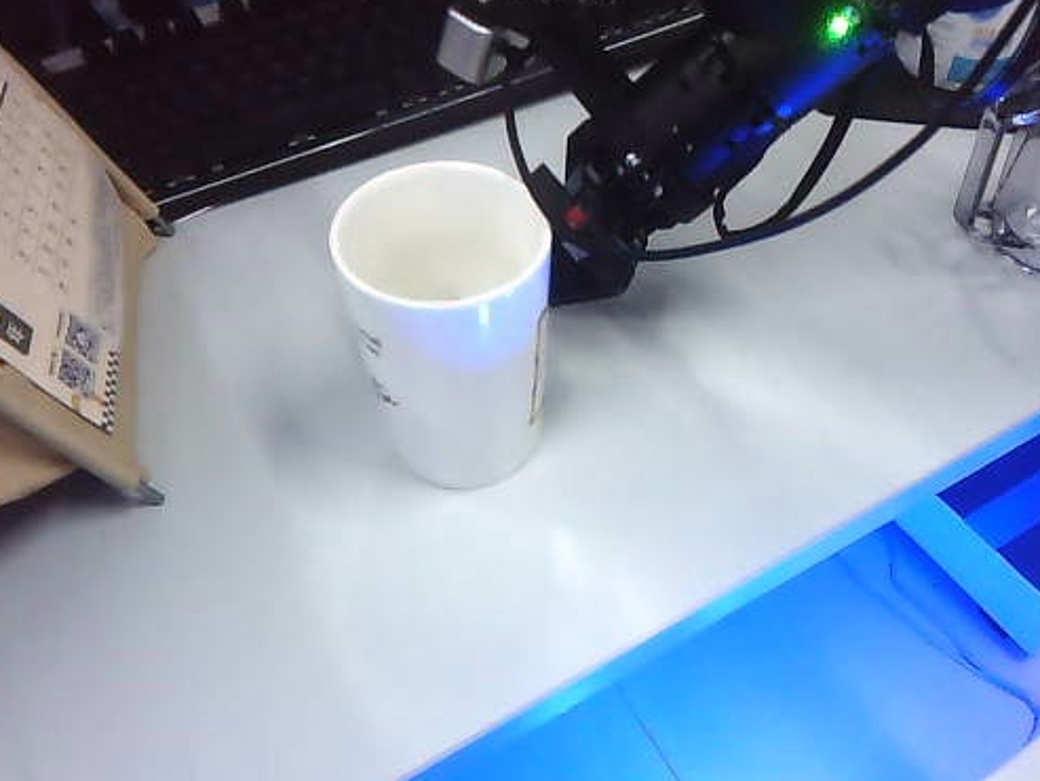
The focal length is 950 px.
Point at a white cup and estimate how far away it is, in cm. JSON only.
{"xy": [439, 245], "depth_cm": 39.4}
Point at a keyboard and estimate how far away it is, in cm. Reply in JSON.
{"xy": [306, 72], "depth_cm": 57.1}
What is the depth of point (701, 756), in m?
1.12
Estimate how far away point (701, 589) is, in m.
0.41
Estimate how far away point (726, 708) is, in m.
1.16
